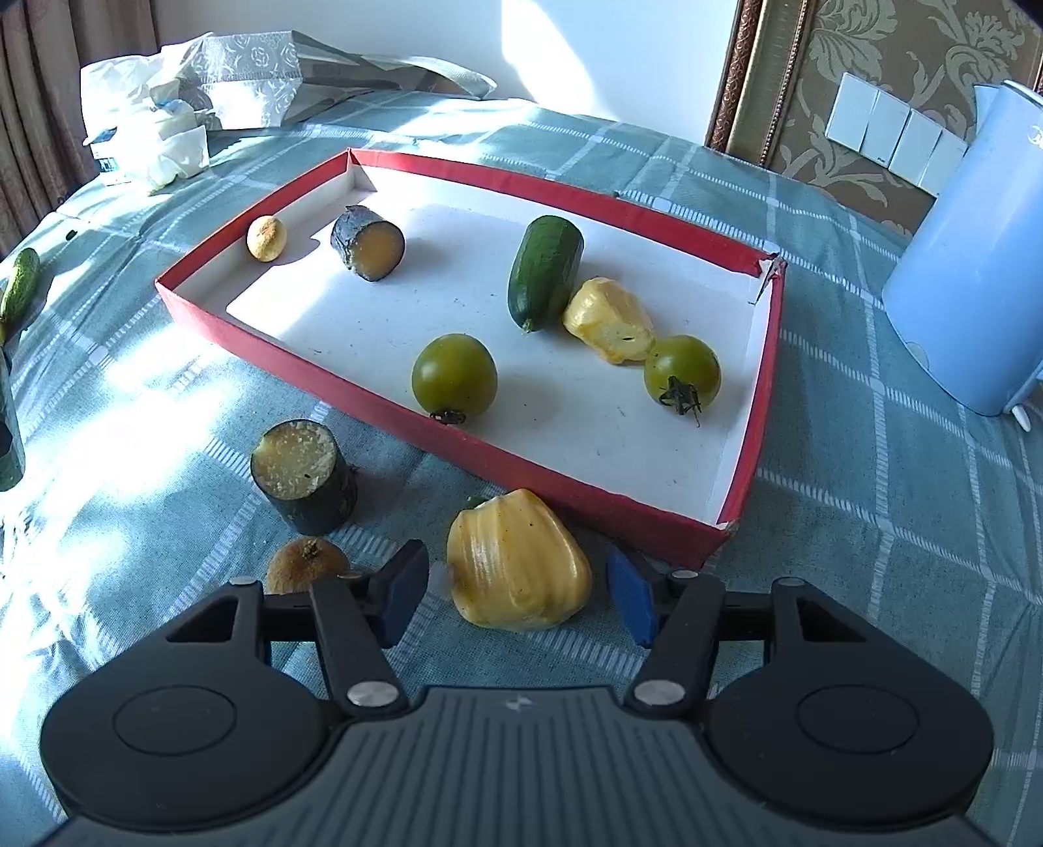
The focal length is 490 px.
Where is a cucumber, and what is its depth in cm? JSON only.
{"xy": [545, 269], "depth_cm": 22.9}
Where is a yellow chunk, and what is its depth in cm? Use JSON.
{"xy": [603, 316], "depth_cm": 21.6}
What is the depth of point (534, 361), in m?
0.23
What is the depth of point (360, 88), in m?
0.53
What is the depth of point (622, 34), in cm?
46.6
